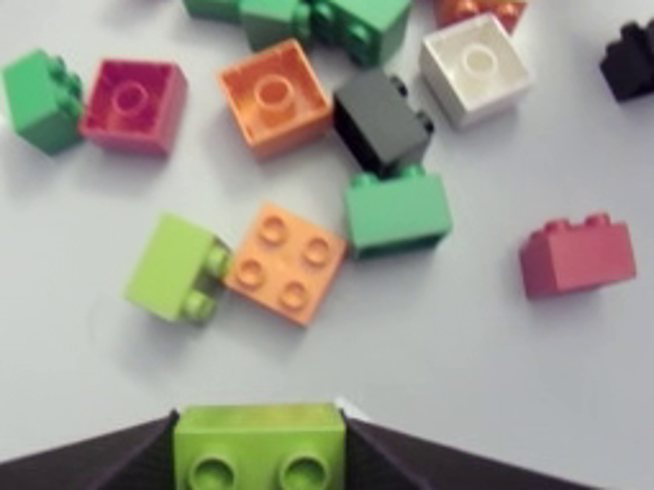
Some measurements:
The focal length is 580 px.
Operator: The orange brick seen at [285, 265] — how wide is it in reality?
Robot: 3.2cm
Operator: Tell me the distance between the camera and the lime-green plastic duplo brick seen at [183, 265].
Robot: 18.3cm
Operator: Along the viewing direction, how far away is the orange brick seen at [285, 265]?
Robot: 19.0cm
